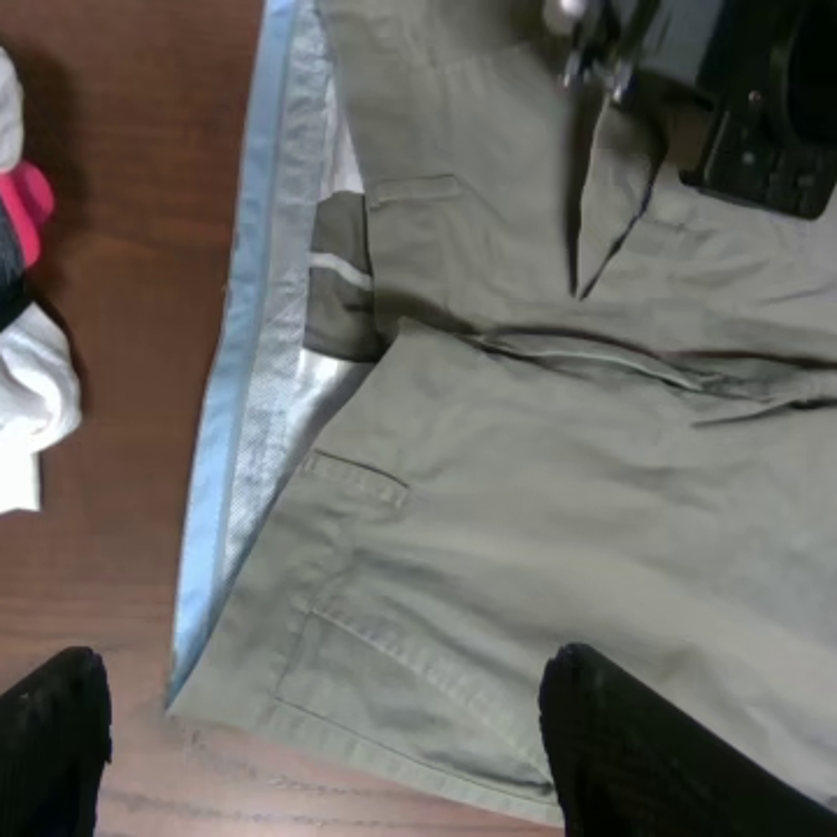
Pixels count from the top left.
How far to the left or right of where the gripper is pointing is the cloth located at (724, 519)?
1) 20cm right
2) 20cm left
1
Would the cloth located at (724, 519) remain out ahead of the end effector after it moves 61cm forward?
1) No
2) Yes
1
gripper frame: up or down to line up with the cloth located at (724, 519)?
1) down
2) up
1
